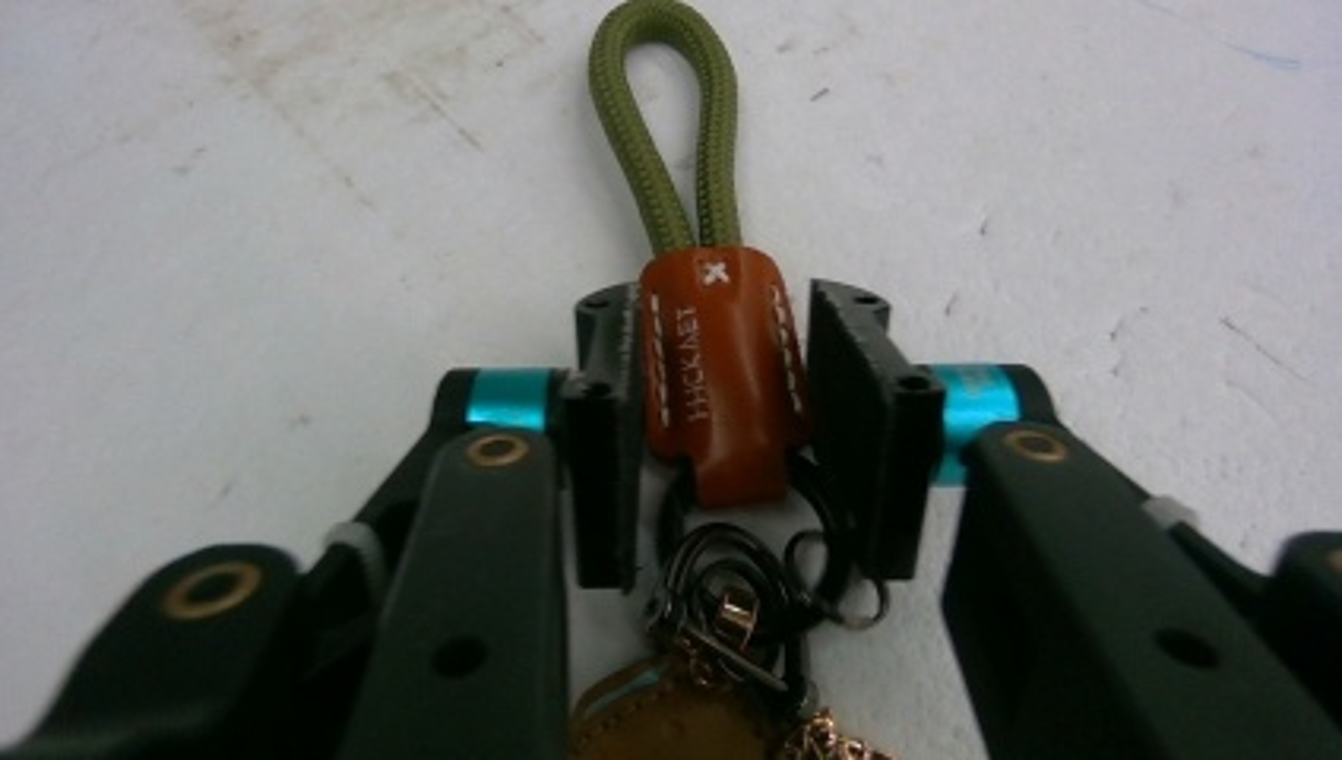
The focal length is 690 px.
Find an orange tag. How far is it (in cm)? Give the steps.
Position in the image: (723, 372)
Endpoints: (719, 247), (731, 503)
Size in pixels = sqrt((731 - 719)^2 + (503 - 247)^2) = 256 px
Actual size ≈ 3.5 cm
Distance = focal length * actual size / size in pixels = 690 * 3.5 / 256 = 9.4 cm
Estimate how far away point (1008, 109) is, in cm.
13.5
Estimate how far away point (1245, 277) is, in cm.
11.9
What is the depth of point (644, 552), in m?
0.093
